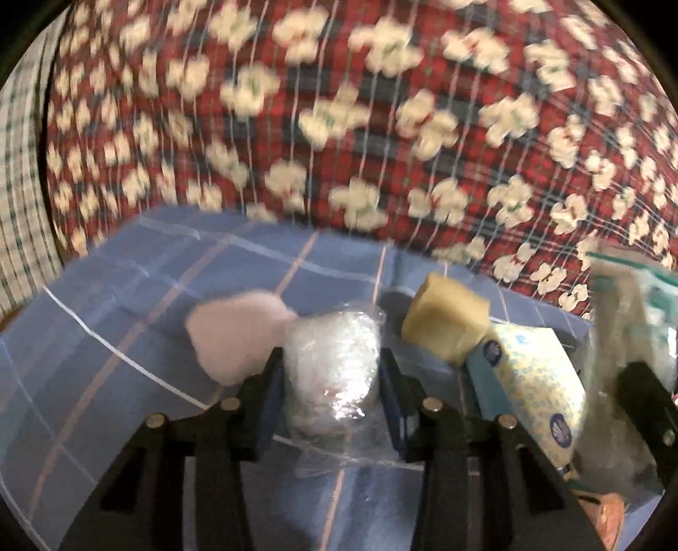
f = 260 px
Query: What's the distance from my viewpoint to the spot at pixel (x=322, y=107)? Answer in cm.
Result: 23.7 cm.
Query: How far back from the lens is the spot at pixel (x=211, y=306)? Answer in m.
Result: 0.166 m.
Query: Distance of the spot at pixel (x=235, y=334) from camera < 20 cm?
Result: Yes.
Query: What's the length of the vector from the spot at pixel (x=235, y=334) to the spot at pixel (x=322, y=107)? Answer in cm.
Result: 25.1 cm.
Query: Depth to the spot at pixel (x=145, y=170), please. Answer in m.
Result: 0.351 m.
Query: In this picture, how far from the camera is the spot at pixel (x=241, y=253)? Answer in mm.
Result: 279 mm.
